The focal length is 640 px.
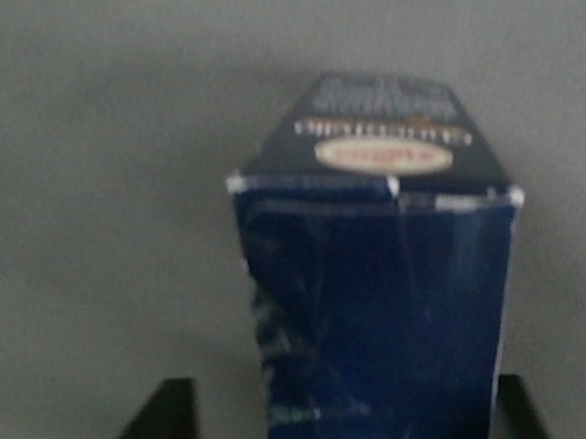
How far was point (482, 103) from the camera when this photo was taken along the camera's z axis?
212mm

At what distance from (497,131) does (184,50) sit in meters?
0.111

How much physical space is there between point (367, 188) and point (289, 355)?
1.34 inches

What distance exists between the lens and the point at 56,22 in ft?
0.727

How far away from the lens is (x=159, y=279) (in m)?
0.263

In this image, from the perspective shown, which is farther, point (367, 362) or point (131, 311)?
point (131, 311)

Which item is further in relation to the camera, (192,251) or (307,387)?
(192,251)

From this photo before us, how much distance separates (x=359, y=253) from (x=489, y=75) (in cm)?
13.0

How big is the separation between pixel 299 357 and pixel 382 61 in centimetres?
12.7

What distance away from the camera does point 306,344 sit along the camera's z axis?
0.113m

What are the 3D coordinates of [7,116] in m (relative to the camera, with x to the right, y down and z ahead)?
(-0.100, -0.037, 0.240)

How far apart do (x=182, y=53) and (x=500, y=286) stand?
0.151m

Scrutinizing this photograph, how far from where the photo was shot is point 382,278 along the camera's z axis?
10.6 centimetres

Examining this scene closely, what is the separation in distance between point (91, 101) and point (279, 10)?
0.074 m

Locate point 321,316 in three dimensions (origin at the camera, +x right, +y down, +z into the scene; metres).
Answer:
(0.005, 0.016, 0.110)

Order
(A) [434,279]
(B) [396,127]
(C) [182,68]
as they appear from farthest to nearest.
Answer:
(C) [182,68]
(B) [396,127]
(A) [434,279]

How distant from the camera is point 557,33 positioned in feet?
0.656

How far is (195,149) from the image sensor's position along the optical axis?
0.236m

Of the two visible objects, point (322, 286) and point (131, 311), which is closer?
point (322, 286)

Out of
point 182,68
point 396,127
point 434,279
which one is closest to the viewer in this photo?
point 434,279

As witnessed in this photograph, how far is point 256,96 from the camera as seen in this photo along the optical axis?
0.733ft

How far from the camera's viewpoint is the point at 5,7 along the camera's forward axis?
0.222 meters

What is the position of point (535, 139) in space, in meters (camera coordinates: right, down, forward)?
(0.086, -0.028, 0.216)
